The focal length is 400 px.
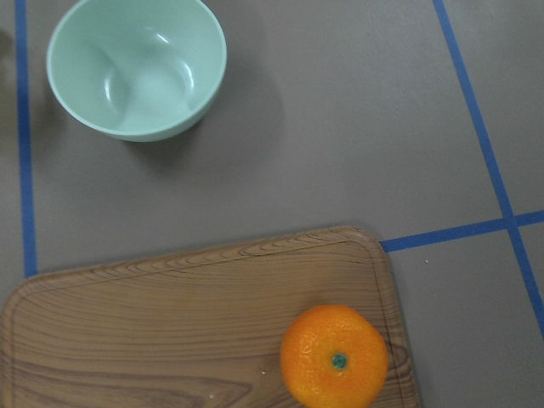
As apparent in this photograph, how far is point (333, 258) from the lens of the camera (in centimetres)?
32.1

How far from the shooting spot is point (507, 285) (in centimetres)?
33.0

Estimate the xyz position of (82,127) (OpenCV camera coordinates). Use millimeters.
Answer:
(-169, -69, 350)

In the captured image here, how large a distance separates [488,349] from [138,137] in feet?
1.055

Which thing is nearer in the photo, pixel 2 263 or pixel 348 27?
pixel 2 263

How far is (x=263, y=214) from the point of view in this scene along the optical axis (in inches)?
13.28

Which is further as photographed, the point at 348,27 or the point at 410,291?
the point at 348,27

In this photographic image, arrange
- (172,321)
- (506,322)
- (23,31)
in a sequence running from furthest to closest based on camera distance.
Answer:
(23,31)
(506,322)
(172,321)

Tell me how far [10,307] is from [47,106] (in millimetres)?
175

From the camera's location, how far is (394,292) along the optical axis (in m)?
0.319

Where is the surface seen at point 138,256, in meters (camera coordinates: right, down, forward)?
(-0.109, 0.041, 0.324)

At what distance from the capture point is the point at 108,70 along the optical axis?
0.350 m

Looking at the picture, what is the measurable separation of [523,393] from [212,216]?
0.286 metres

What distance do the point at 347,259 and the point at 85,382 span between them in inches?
8.58

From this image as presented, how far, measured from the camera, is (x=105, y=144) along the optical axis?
1.138 ft

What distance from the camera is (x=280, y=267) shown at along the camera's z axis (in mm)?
317

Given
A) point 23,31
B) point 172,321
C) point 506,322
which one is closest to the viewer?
point 172,321

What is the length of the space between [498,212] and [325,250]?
0.160 metres

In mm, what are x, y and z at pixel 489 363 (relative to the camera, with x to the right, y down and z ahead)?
(173, 125, 314)

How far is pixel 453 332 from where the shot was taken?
1.047 feet

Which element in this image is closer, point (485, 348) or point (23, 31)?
point (485, 348)

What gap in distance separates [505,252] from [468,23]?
0.754 ft

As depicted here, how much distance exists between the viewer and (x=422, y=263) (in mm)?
332
